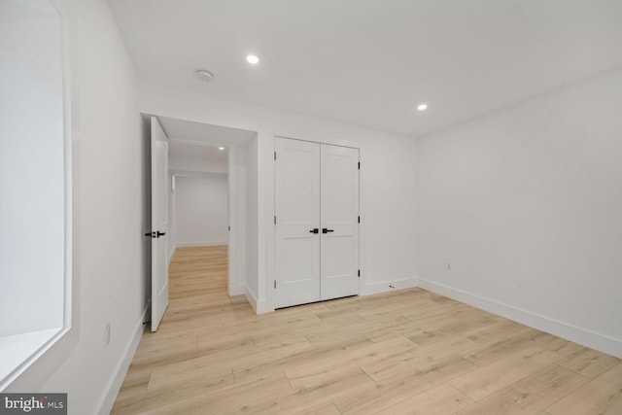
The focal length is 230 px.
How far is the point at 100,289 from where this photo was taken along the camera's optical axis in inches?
49.1

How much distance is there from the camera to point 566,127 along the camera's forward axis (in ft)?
7.13

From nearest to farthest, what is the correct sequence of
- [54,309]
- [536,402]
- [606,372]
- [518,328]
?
[54,309] → [536,402] → [606,372] → [518,328]

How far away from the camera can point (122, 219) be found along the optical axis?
5.45ft

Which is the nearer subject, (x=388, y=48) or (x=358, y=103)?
(x=388, y=48)

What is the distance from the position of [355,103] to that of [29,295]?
110 inches

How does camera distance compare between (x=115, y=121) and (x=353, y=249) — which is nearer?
(x=115, y=121)

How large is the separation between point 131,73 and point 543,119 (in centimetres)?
392

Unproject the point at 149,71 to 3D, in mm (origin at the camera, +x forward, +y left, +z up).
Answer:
(2004, 1441, 1211)

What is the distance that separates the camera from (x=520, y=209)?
249 centimetres

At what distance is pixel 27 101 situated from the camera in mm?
812

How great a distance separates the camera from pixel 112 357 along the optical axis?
142 centimetres

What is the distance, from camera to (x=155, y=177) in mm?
2223

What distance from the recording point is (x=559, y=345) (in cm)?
204

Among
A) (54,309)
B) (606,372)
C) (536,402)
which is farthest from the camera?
(606,372)

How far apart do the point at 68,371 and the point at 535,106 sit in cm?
406

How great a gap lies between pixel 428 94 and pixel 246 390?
3.07 metres

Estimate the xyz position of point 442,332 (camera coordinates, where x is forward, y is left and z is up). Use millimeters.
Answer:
(2229, -1304, -1241)

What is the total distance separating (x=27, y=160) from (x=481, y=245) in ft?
12.6

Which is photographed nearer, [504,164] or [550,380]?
[550,380]

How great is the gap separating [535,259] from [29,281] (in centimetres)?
374

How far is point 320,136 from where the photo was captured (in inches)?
117

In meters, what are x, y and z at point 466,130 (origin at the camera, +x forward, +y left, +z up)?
(3.02, -2.09, 1.03)
